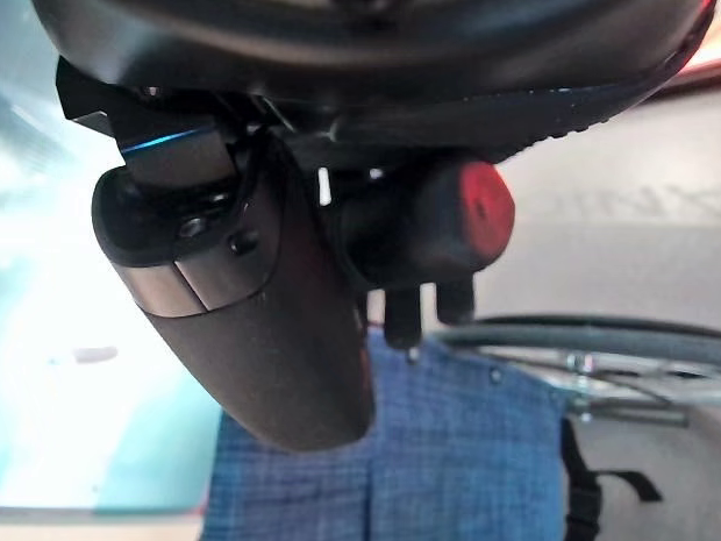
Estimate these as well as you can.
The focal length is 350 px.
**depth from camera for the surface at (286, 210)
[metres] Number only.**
0.061

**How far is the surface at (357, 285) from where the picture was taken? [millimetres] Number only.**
93

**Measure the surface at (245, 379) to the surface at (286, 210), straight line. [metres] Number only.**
0.035

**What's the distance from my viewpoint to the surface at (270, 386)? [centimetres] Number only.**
7.2

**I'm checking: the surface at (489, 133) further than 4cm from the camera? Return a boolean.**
true

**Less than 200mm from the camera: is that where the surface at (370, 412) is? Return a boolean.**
true

